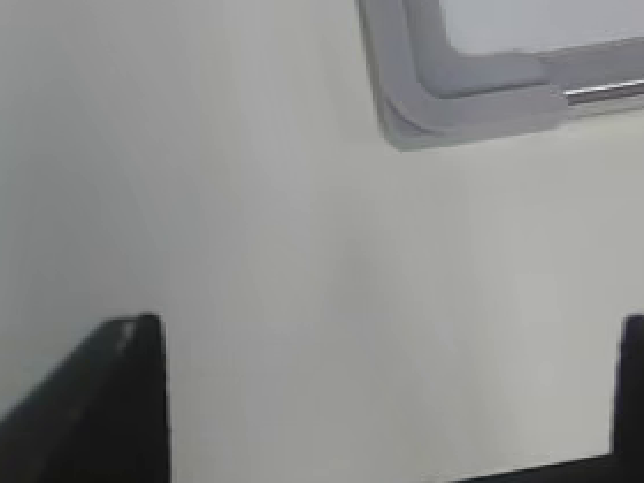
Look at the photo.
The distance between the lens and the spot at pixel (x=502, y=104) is 294 mm.
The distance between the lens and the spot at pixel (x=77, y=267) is 295 mm.
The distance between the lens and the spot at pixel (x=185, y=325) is 291 mm.
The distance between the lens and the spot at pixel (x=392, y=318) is 290 mm.
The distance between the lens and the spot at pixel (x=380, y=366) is 288 mm.
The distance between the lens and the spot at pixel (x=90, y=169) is 299 mm.
